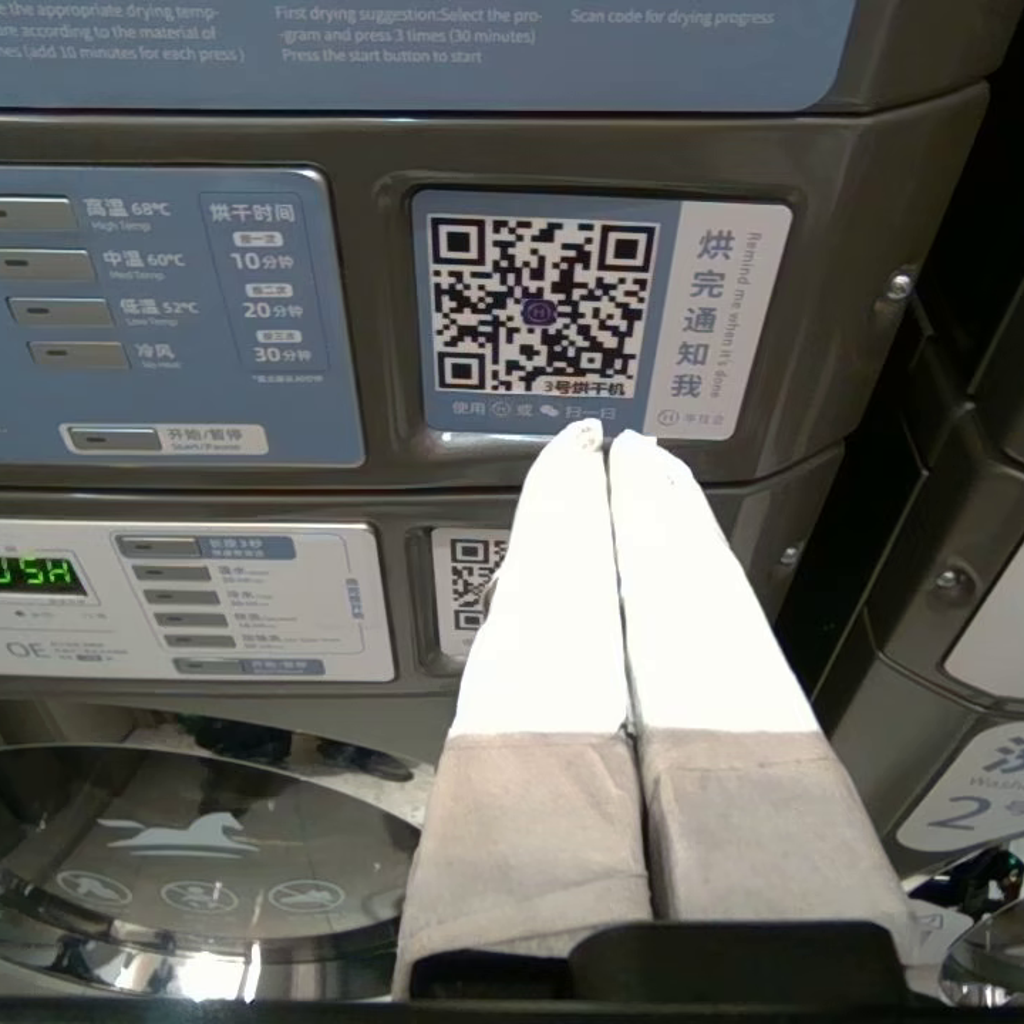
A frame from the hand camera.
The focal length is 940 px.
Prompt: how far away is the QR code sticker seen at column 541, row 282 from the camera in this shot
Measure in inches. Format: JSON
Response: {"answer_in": 10.1}

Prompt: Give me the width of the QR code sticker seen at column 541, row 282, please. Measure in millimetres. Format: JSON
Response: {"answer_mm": 61}

